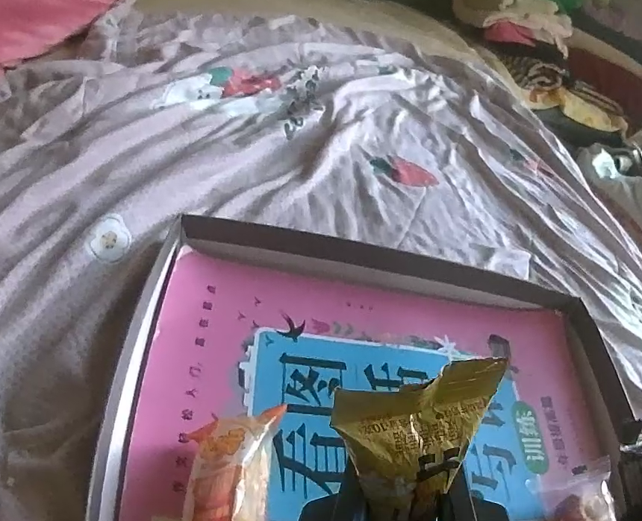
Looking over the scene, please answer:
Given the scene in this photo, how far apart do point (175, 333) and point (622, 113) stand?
1781 mm

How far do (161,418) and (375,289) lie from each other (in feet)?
0.541

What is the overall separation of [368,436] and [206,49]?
63.1cm

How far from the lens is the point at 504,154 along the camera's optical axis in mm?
598

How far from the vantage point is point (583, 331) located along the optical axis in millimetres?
307

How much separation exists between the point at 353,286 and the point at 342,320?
3.3 centimetres

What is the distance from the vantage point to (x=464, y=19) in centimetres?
155.6

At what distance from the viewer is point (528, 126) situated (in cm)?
69.8

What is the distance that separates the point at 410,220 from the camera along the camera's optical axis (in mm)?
407

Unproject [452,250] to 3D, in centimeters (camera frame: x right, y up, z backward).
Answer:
(11.3, 1.0, -38.7)

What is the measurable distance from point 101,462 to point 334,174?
0.330m

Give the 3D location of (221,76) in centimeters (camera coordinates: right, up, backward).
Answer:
(-12.5, 22.2, -51.5)

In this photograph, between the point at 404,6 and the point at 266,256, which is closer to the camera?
the point at 266,256

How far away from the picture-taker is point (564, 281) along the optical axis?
39.3 centimetres

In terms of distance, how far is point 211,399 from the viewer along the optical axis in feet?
0.739

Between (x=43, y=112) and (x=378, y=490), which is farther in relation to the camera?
(x=43, y=112)

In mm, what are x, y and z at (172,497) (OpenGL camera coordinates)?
(-72, -102, -182)

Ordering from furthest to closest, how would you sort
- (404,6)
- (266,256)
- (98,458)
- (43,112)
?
(404,6) > (43,112) > (266,256) > (98,458)

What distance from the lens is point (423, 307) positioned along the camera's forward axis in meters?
0.309

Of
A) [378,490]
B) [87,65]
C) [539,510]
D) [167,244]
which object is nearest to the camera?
[378,490]

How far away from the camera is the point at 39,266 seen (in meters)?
0.240

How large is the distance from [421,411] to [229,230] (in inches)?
8.76

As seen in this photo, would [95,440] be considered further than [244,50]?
No
